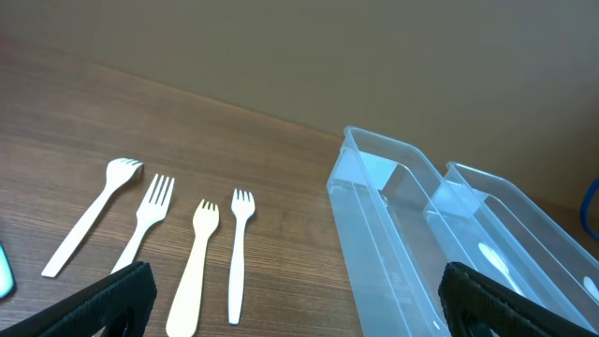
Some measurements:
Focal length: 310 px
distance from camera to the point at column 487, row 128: 26.3 in.
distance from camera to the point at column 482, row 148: 27.5 in.
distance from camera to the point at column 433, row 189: 17.3 in.
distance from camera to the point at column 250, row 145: 19.4 in.
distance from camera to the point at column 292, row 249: 13.4 in.
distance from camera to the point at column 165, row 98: 20.6 in.
